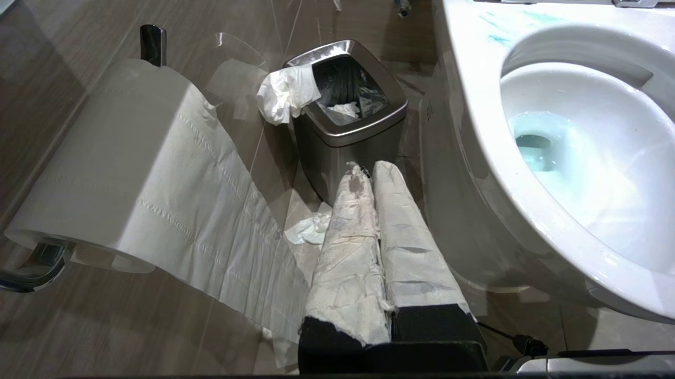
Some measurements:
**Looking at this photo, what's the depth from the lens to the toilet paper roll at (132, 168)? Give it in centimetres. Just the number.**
16.4

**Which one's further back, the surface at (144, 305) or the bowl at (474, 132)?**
bowl at (474, 132)

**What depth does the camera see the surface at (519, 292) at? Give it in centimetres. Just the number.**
72.2

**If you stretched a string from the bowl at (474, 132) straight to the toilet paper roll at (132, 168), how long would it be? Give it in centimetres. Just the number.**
36.8

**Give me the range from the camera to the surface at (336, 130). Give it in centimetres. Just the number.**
56.8

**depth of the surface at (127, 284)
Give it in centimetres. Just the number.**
29.2

